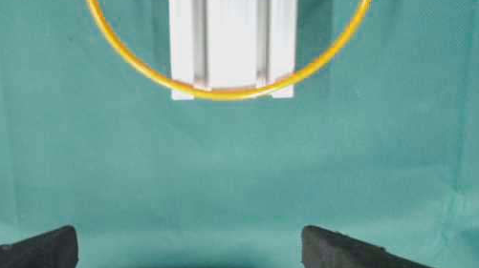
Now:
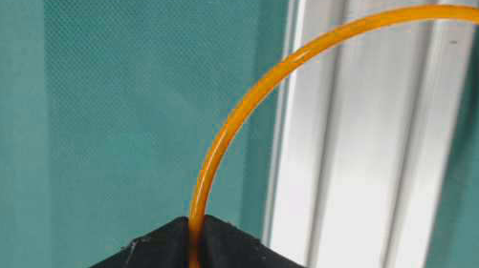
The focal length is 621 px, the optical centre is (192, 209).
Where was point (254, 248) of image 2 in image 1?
on the gripper
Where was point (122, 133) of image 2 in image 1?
out of view
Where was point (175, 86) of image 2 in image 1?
out of view
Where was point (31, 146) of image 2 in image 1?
out of view
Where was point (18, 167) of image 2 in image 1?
out of view
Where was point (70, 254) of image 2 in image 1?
[9, 34]
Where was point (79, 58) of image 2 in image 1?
out of view
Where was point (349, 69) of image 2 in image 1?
out of view
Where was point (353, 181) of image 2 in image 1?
out of view
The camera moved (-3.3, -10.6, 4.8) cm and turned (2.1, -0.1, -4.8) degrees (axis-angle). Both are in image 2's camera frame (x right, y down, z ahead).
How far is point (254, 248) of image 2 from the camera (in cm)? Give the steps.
In image 1: it moves with the camera, so can't triangulate
Depth by eye ≈ 12.0 cm
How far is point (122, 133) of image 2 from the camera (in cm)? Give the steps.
In image 1: out of view, so can't triangulate
Depth by eye ≈ 25.2 cm
